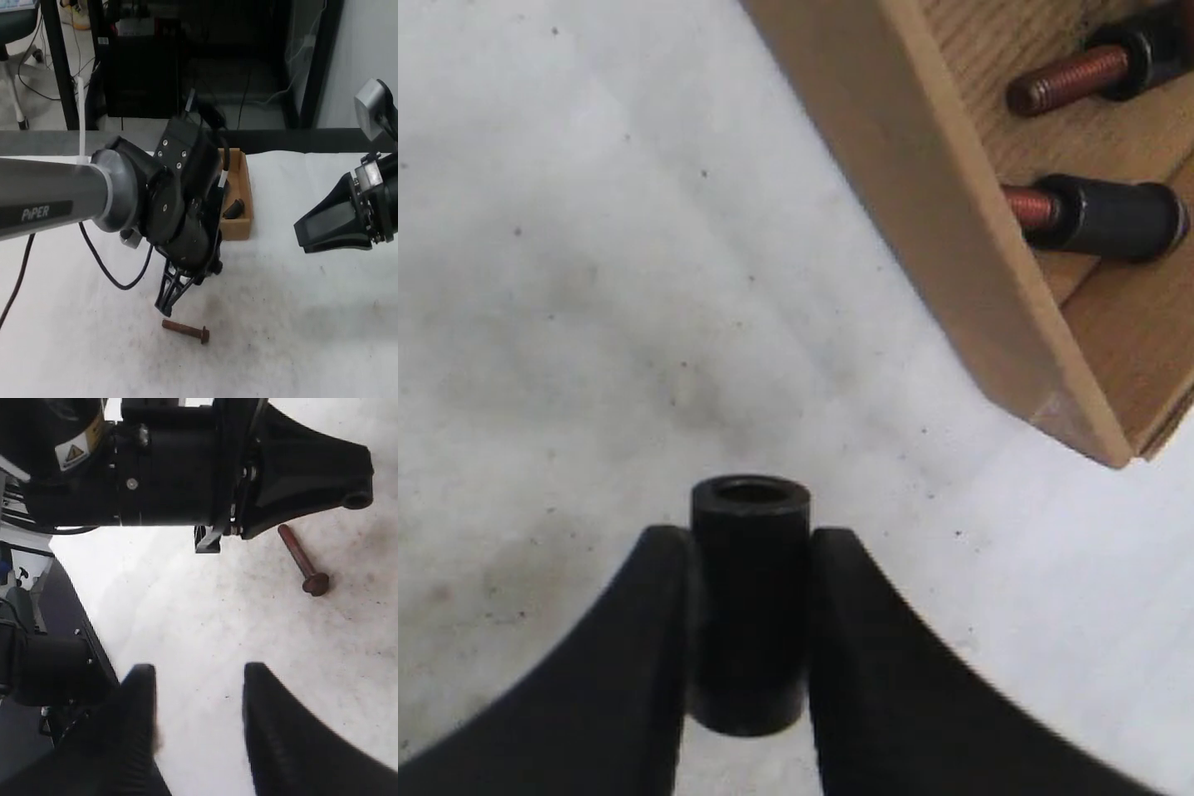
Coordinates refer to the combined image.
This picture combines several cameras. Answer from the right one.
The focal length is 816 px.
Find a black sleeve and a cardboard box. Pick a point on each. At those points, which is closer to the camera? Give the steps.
Black sleeve: at (751, 605), depth ≈ 10.7 cm
Cardboard box: at (946, 218), depth ≈ 15.3 cm
Depths: 10.7 < 15.3
Answer: black sleeve
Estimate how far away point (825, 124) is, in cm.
15.9
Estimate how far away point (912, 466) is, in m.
0.209
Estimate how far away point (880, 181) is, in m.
0.161
